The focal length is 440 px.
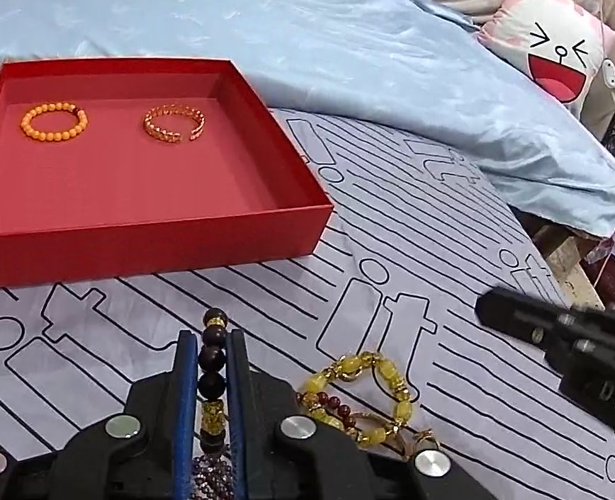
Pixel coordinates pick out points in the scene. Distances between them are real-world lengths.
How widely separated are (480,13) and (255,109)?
1.142 m

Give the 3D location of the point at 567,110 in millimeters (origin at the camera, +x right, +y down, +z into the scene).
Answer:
(741, -357, 1006)

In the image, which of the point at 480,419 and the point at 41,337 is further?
the point at 480,419

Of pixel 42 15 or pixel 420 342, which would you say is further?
pixel 42 15

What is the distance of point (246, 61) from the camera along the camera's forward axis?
47.3 cm

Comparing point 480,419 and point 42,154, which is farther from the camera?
point 42,154

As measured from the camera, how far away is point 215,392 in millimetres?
116

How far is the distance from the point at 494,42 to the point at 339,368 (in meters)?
1.157

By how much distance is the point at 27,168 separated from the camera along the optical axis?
295 millimetres

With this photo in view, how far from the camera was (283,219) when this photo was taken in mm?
283

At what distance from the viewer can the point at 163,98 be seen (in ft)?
1.387

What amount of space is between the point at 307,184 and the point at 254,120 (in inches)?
4.41

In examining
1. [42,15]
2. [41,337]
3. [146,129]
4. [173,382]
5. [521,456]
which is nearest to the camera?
[173,382]

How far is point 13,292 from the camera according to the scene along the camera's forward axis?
225mm

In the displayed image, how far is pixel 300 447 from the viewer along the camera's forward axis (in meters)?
0.072

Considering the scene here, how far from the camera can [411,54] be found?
71.7 cm

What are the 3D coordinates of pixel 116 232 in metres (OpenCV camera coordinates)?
(-0.107, -0.009, 0.229)

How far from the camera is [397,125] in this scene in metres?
0.536

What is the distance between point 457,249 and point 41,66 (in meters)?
0.436

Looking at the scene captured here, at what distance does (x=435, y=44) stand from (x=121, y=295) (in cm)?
87.4

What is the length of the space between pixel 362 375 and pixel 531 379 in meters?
0.162

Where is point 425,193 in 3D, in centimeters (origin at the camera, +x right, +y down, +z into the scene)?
(12.8, -5.8, 45.2)

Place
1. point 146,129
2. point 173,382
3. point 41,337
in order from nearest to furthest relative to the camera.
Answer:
point 173,382, point 41,337, point 146,129
